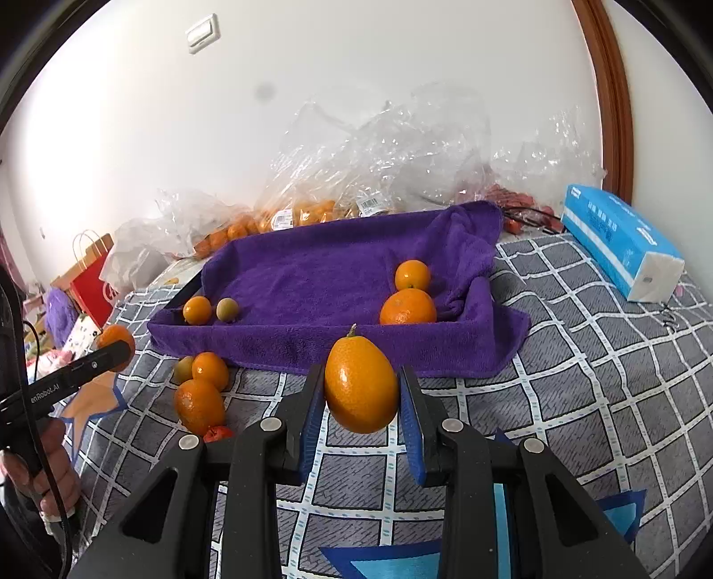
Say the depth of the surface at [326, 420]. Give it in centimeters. about 16 cm
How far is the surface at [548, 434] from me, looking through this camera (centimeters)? about 11 cm
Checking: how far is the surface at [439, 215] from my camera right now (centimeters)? about 30 cm
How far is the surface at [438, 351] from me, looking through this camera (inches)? about 6 in
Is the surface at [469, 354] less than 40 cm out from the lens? yes
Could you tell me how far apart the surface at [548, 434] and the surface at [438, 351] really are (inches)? about 3 in
